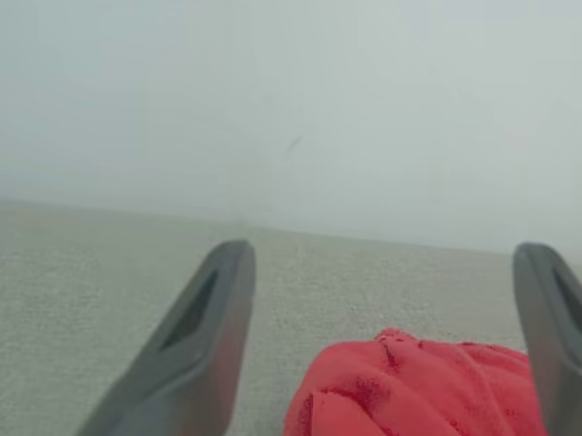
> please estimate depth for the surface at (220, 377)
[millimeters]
88 millimeters
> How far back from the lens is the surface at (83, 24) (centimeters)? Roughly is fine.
51 centimeters
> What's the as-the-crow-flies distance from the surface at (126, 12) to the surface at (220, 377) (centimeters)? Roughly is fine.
48 centimeters
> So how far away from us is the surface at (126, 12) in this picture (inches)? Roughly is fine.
20 inches
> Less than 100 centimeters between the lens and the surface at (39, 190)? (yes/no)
yes
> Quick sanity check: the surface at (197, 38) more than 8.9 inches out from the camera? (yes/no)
yes
